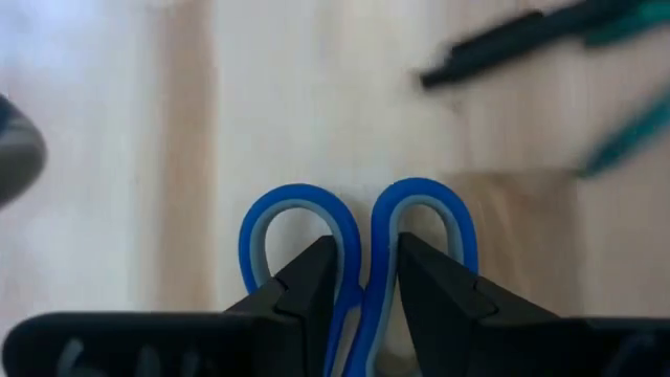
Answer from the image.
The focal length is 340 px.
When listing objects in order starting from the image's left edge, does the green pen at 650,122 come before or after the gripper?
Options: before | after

after

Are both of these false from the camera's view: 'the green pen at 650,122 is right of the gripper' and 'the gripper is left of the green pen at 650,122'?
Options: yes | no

no

